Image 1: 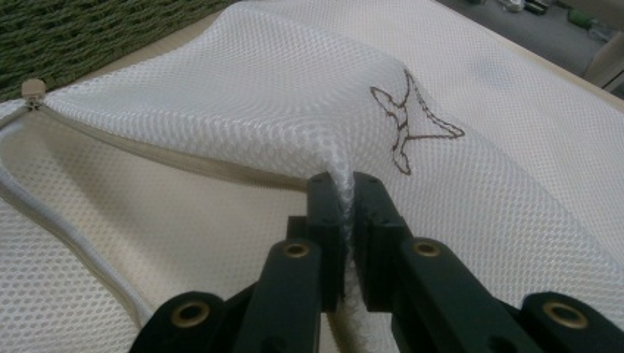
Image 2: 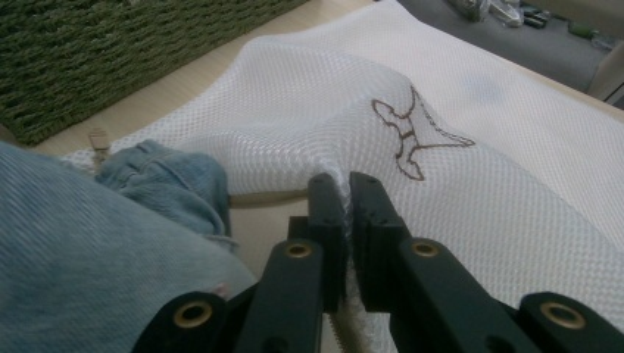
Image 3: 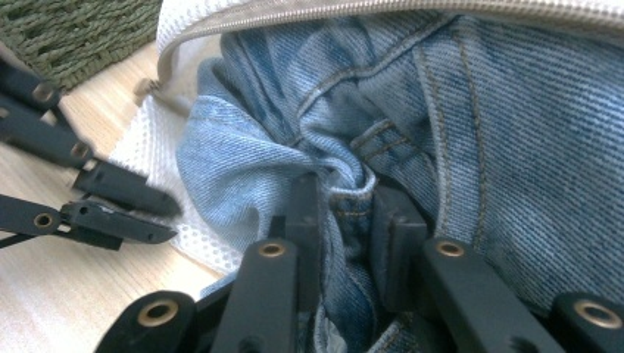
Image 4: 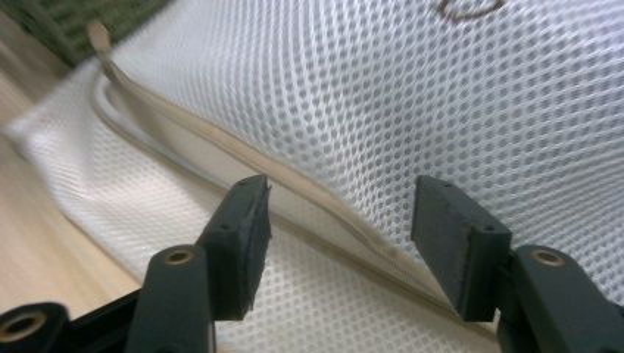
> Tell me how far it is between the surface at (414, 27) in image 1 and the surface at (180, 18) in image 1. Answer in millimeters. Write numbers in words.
Two hundred thirty-eight millimetres
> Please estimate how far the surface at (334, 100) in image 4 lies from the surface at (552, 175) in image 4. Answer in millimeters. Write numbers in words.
Eighty-one millimetres
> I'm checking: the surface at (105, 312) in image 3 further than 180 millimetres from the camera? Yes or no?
No
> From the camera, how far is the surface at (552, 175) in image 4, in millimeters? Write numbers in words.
One hundred one millimetres
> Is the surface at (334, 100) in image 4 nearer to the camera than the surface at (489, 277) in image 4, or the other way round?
The surface at (489, 277) in image 4
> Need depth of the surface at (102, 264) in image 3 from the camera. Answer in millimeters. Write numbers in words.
One hundred forty-five millimetres
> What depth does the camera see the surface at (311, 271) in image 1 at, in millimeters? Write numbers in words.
Sixty-two millimetres
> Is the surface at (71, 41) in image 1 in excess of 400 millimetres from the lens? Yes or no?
No
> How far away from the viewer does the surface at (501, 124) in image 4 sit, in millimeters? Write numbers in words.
One hundred one millimetres
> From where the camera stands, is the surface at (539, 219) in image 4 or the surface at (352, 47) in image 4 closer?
The surface at (539, 219) in image 4
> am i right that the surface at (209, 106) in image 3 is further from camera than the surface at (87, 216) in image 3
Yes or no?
No
